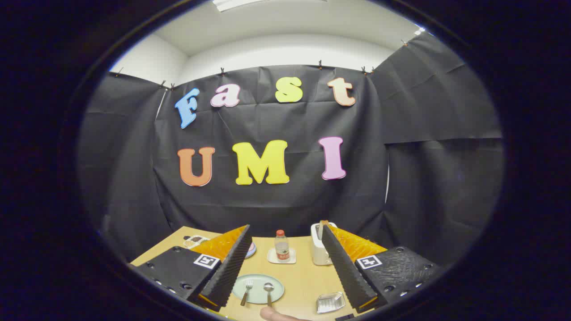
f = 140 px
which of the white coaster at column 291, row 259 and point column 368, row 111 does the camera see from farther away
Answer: The more distant is point column 368, row 111.
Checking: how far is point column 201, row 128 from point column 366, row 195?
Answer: They're about 130.6 cm apart.
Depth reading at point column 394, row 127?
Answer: 73.2 cm from the camera.
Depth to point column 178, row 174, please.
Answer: Roughly 88.8 cm.
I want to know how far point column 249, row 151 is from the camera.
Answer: It's 91.5 cm away.
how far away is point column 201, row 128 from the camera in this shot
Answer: Maybe 93.1 cm.
